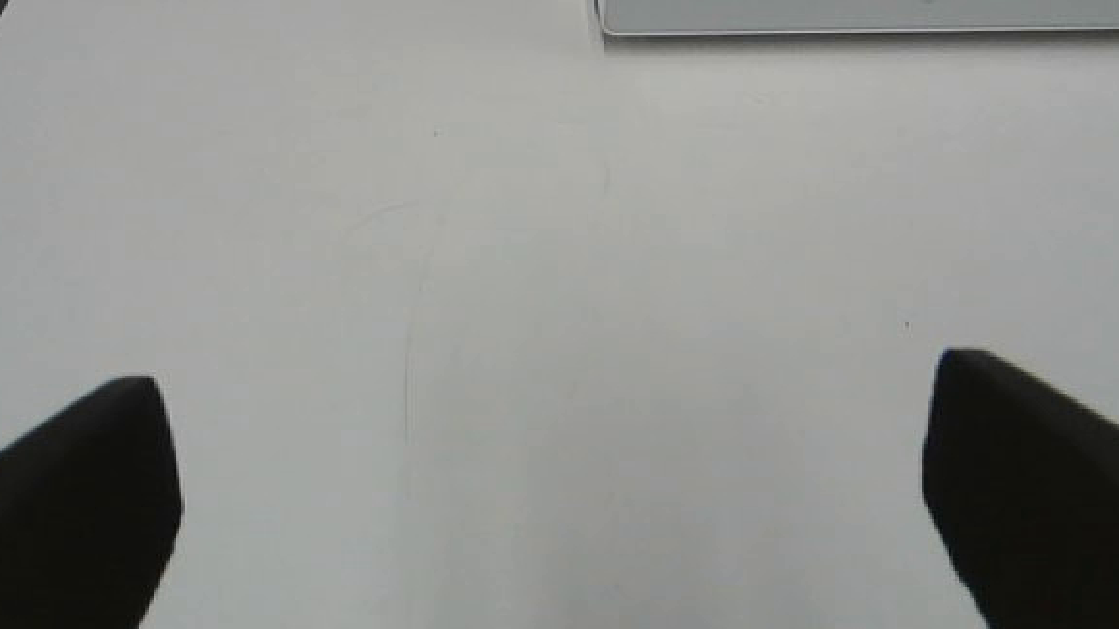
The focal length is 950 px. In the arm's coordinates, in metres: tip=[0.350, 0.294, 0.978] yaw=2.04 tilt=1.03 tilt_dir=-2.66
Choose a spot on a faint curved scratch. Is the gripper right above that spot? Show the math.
Faint curved scratch: pixel (388, 209)
Going straight down, the gripper lands: below the image
Error right in the image ≈ -0.081 m
Error up in the image ≈ 0.239 m
Image right, in the arm's axes = (cos(yaw), sin(yaw)) = (cos(2.04), sin(2.04)) = (-0.452, 0.892)
Image up, in the arm's axes = (-sin(yaw), cos(yaw)) = (-0.892, -0.452)
Move = error right * image right + error up * image up = -0.081 * (-0.452, 0.892) + 0.239 * (-0.892, -0.452) = (-0.177, -0.180) m
Target = tip + move = (0.350, 0.294) + (-0.177, -0.180) = (0.173, 0.114) m
Length of the move = sqrt((-0.177)^2 + (-0.180)^2) = 0.252 m
Lined up (within 0.02 m)? 0.252 >= 0.02, so no
